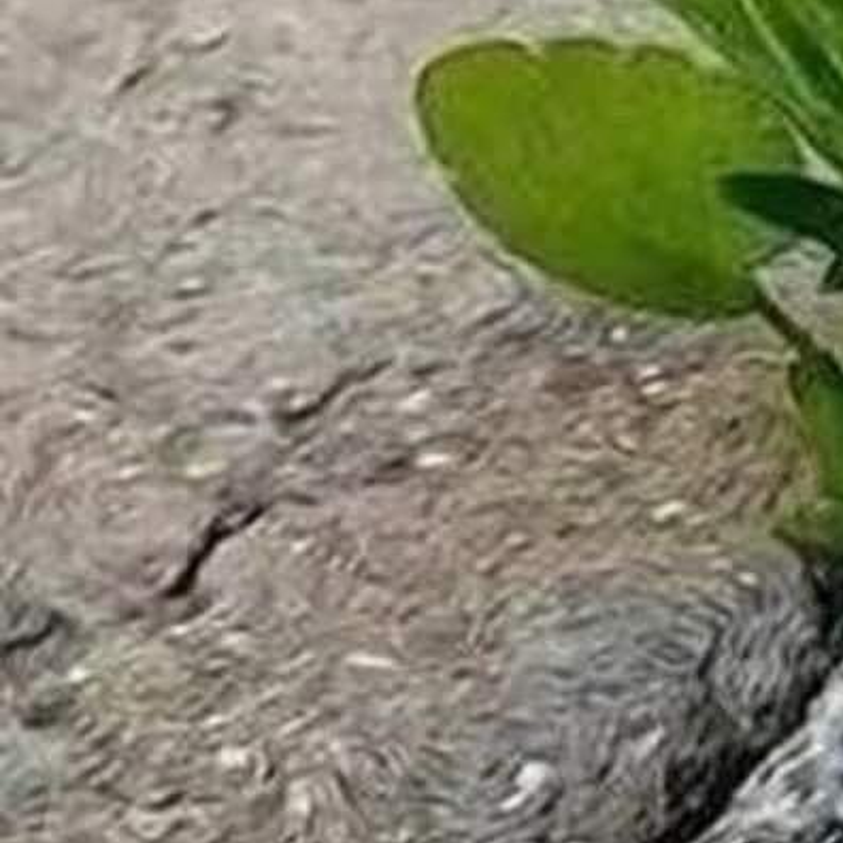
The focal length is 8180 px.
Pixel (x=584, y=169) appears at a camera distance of 0.485 meters.
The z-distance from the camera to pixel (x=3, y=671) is 0.503 meters.
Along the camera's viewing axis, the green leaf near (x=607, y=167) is 0.485 meters out.
